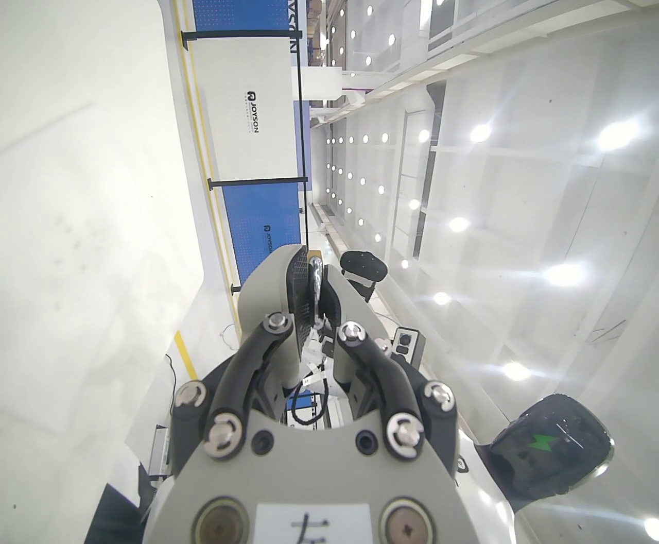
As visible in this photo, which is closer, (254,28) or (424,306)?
(254,28)

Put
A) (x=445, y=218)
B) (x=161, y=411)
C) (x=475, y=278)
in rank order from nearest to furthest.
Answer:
(x=161, y=411), (x=475, y=278), (x=445, y=218)

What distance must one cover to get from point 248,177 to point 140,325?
3048mm

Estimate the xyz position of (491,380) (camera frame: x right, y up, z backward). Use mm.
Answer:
(4833, -2984, -6745)

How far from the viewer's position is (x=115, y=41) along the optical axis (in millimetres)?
285

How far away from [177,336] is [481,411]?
8550 mm

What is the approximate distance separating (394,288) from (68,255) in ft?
33.71

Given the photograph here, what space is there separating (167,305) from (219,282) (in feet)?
10.48

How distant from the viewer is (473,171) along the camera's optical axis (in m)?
7.03

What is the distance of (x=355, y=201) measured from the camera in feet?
39.42

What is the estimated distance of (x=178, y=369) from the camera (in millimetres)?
2026

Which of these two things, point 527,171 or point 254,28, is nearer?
point 254,28

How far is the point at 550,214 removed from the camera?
17.679 ft

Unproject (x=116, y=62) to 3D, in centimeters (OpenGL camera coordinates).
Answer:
(-26.7, 27.8, -29.2)

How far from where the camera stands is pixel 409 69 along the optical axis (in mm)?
7889

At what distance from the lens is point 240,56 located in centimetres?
241.6

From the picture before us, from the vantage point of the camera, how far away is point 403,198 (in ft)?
31.09

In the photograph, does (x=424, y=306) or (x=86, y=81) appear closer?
(x=86, y=81)

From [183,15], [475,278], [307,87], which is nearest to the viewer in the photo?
[183,15]

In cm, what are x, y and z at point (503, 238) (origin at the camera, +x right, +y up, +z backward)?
(486.2, 96.8, -636.8)

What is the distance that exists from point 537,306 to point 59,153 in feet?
25.45

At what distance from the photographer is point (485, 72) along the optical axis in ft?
20.41

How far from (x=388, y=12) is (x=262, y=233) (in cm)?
1050.7
